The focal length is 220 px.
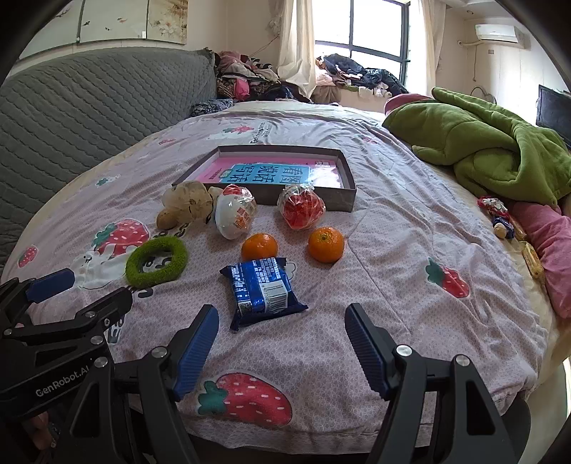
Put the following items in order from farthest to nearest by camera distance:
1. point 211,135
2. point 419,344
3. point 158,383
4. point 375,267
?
point 211,135 > point 375,267 > point 419,344 > point 158,383

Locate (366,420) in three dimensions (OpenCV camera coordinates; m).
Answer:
(0.062, 0.128, 0.119)

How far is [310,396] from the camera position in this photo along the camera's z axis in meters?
0.14

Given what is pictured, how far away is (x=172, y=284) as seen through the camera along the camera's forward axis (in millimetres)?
203

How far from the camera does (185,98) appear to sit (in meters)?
1.07

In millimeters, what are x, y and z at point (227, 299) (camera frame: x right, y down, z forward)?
(-53, 47, 200)

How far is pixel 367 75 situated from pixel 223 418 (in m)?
3.31

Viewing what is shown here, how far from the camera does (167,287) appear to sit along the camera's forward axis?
0.656 feet

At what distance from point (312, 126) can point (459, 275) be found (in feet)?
2.35

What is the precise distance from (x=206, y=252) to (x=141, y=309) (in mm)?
100

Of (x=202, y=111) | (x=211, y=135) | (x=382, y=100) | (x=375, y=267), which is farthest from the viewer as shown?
(x=382, y=100)

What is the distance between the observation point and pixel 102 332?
0.08 meters

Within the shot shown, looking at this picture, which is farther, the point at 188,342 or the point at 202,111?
the point at 202,111

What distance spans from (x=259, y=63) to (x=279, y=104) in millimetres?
1328

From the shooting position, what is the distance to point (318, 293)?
0.677ft

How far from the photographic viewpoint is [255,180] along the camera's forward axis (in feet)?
1.26

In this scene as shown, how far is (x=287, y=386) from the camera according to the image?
0.468ft

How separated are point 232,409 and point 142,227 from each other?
0.28 metres

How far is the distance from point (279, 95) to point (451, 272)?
2.11m

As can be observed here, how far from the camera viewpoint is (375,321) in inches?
7.31

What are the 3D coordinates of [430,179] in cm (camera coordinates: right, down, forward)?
(36.2, -17.3, 43.3)

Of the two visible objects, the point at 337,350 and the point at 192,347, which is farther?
the point at 337,350

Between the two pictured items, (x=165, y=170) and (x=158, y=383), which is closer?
(x=158, y=383)
